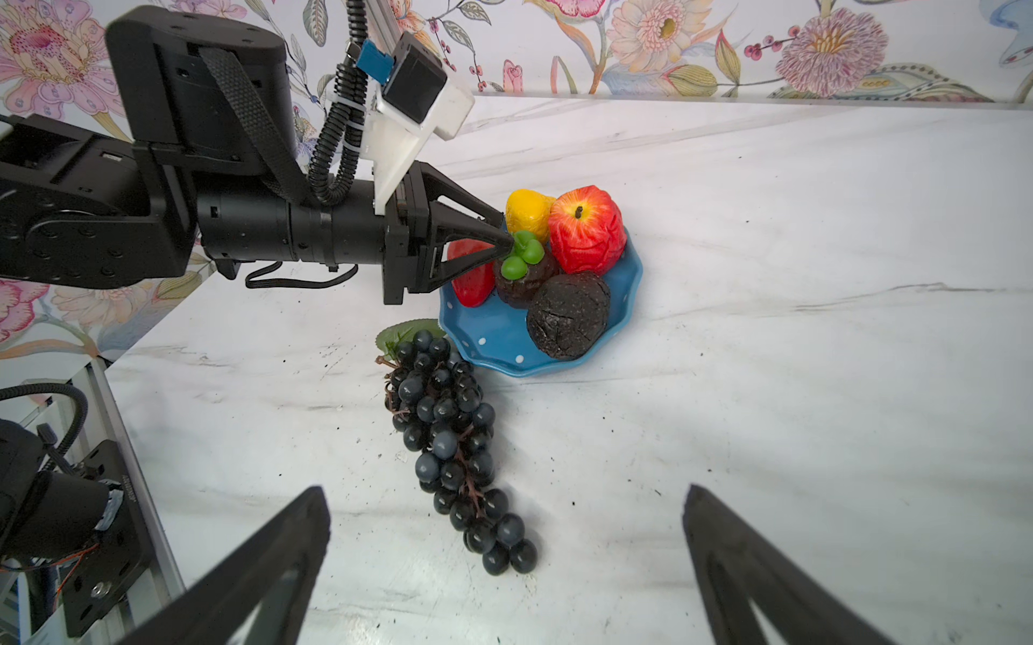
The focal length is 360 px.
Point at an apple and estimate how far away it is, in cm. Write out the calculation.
Pixel: (586, 222)
Endpoints: (549, 241), (622, 224)
Apparent size = √((622 − 549)² + (241 − 224)²) = 75 px
True size ≈ 6.2 cm
Distance = focal length × true size ÷ apparent size = 360 × 6.2 ÷ 75 = 29.8 cm
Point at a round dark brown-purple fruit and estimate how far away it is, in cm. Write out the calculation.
Pixel: (568, 314)
Endpoints: (540, 350), (597, 277)
Apparent size = √((597 − 540)² + (350 − 277)²) = 93 px
True size ≈ 7.2 cm
Distance = focal length × true size ÷ apparent size = 360 × 7.2 ÷ 93 = 27.9 cm
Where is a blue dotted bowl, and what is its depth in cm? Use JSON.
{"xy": [486, 330], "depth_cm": 34.9}
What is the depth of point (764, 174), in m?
0.36
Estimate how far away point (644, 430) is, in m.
0.27
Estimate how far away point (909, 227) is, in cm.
29.1
